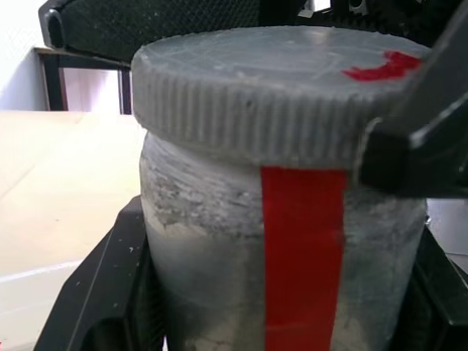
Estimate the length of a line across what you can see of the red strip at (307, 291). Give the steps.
Real span ≈ 1.0 cm
Edge pixels: (265, 291), (338, 291)
Span in the image = 338 - 265 = 73 px
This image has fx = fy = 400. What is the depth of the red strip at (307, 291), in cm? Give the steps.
Distance = focal length · real span / span in the image = 400 · 1.0 / 73 = 5.5 cm
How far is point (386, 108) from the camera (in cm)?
5.3
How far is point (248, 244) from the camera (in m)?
0.055
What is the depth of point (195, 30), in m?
0.083
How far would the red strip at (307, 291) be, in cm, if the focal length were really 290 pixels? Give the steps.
Distance = focal length · real span / span in the image = 290 · 1.0 / 73 = 4.0 cm
